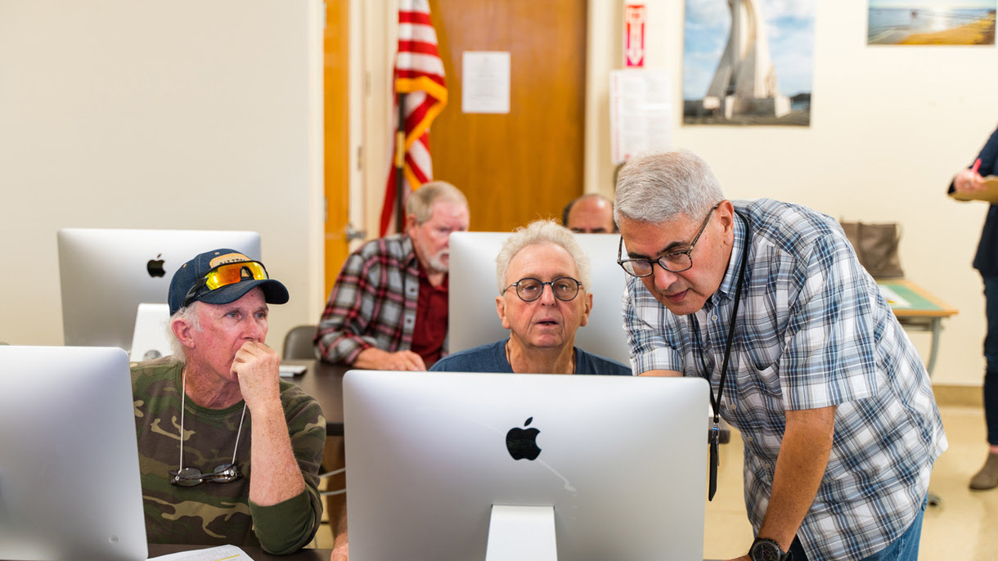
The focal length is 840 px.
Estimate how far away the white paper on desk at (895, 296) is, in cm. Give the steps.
Edge pixels: (878, 284), (909, 307)
True span ≈ 17.5 cm
Span in the image = √((909 - 878)² + (307 - 284)²) = 39 px
Depth = focal length × true span / span in the image = 840 × 17.5 / 39 = 376.9 cm
